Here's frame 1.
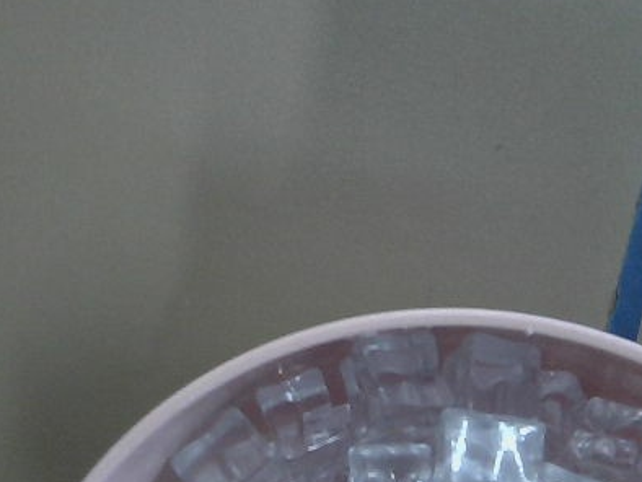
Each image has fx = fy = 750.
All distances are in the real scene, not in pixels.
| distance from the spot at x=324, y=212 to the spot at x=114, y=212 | 72 mm |
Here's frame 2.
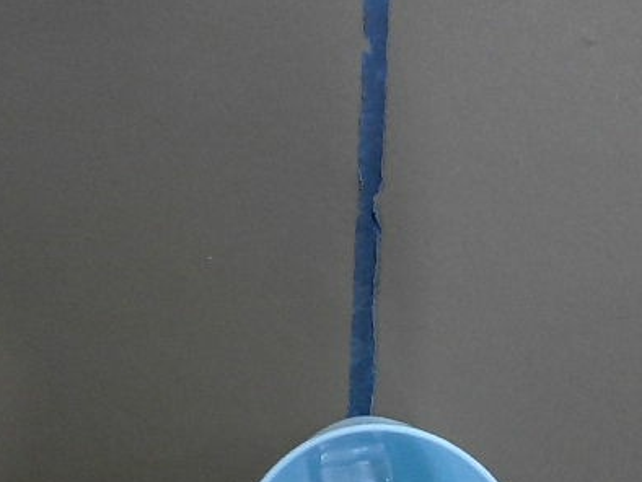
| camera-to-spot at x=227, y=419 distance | 279 mm |
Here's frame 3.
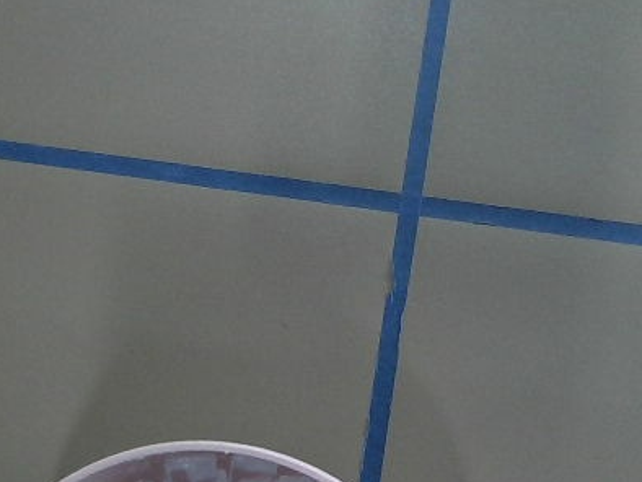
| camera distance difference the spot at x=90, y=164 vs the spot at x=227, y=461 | 77 mm |
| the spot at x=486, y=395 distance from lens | 363 mm |
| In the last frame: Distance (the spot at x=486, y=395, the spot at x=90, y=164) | 231 mm |
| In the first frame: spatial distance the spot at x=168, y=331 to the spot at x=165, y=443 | 71 mm |
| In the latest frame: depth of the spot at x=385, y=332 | 369 mm |
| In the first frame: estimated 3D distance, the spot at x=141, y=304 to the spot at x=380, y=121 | 103 mm |
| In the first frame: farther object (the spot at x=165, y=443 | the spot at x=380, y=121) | the spot at x=380, y=121 |
